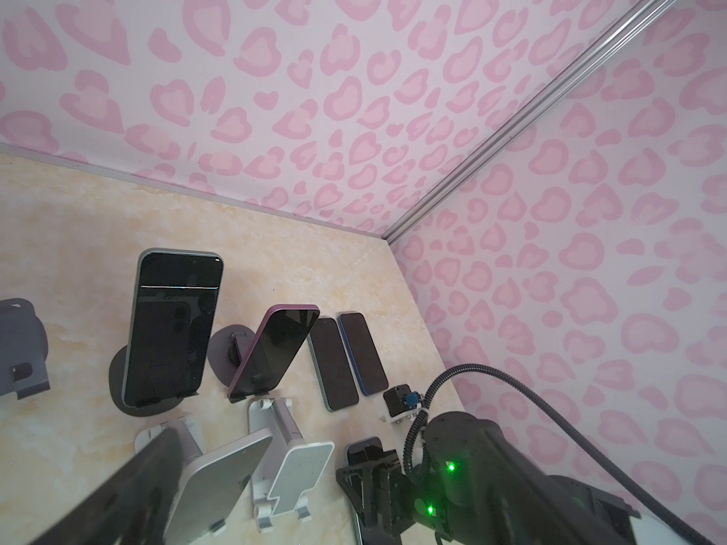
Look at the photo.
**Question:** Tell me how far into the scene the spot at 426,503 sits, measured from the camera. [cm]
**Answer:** ~34.8 centimeters.

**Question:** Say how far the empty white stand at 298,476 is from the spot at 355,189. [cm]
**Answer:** ~55.7 centimeters.

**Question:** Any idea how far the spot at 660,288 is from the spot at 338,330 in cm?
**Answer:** ~57.6 centimeters.

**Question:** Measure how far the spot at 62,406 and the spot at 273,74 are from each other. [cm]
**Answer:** ~45.8 centimeters.

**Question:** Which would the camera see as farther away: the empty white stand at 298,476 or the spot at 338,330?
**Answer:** The spot at 338,330.

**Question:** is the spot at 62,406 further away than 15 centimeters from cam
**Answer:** Yes.

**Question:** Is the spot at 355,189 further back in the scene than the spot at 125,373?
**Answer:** Yes.

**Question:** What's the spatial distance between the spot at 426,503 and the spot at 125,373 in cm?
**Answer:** ~33.6 centimeters.

